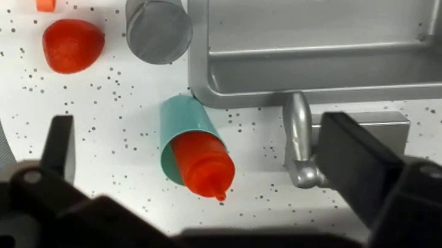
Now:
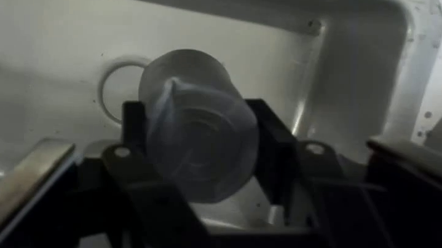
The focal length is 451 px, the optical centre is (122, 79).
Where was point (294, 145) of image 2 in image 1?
on the gripper
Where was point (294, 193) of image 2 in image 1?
on the gripper
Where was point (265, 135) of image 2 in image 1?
on the gripper
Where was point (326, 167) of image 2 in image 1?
on the gripper
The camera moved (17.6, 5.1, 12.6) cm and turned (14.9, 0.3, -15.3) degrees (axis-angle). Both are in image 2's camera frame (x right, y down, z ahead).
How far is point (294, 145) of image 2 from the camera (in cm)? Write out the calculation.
Same point in image 1: it moves with the camera, so can't triangulate
Estimated depth ~ 13.0 cm
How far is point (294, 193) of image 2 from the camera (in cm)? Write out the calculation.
Same point in image 1: it moves with the camera, so can't triangulate
Estimated depth ~ 12.1 cm
